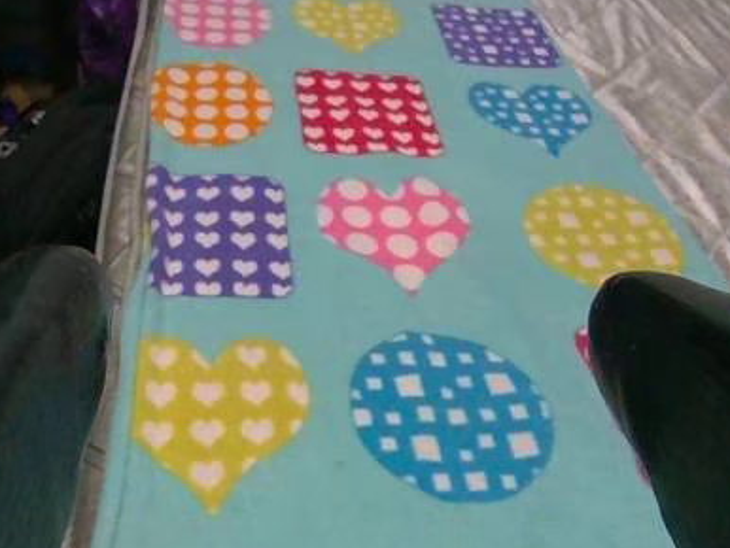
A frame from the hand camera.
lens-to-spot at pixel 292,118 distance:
72.9 centimeters.
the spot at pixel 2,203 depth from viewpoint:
86.4 centimeters.
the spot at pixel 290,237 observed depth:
61.5 centimeters.
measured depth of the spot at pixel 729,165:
78.0 centimeters.
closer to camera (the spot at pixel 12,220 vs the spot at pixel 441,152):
The spot at pixel 441,152.
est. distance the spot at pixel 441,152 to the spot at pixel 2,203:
51.4 centimeters.
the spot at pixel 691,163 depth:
77.4 centimeters.
